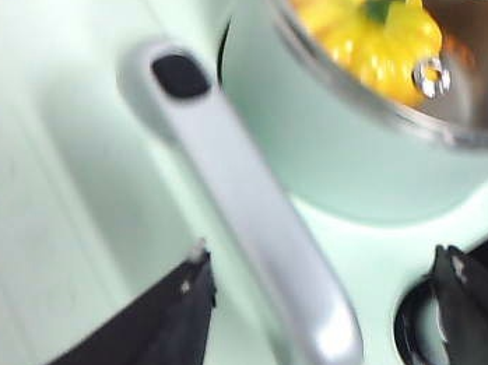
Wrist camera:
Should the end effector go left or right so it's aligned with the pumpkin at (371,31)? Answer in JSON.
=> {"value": "right"}
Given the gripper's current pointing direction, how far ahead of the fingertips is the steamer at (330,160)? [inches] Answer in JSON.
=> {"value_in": 5.0}
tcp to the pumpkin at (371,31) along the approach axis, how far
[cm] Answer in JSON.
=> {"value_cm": 17.2}
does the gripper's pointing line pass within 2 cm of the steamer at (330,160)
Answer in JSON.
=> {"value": false}
